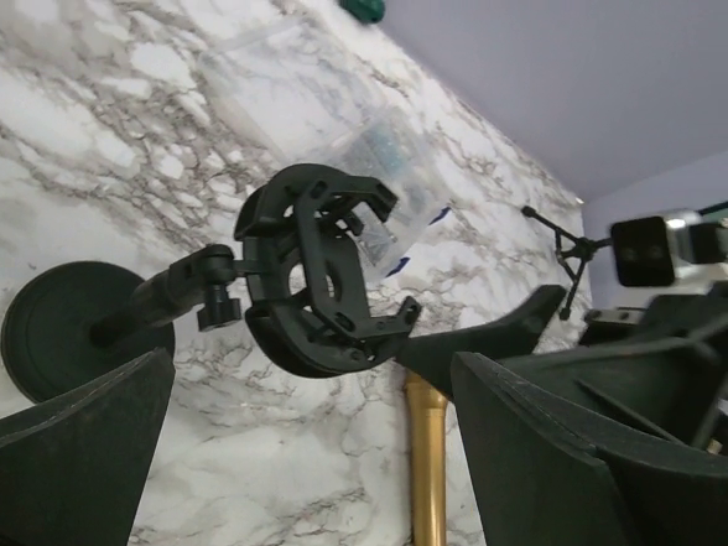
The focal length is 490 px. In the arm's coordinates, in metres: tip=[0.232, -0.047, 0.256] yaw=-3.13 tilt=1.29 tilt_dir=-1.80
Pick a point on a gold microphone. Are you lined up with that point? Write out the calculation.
Gold microphone: at (426, 401)
Spot straight below the gripper: (95, 421)
Gap right in the picture ≈ 0.305 m
Gap up in the picture ≈ 0.033 m
Picture right, in the arm's axes = (cos(yaw), sin(yaw)) = (cos(-3.13), sin(-3.13)) = (-1.000, -0.012)
Picture up, in the arm's axes = (-sin(yaw), cos(yaw)) = (0.012, -1.000)
Move = gap right × picture right + gap up × picture up = 0.305 × (-1.000, -0.012) + 0.033 × (0.012, -1.000) = (-0.305, -0.037) m
New position = tip + move = (0.232, -0.047) + (-0.305, -0.037) = (-0.073, -0.084) m
Distance to move = √((-0.305)² + (-0.037)²) = 0.307 m
Lined up (within 0.02 m)? 0.307 ≥ 0.02, so no
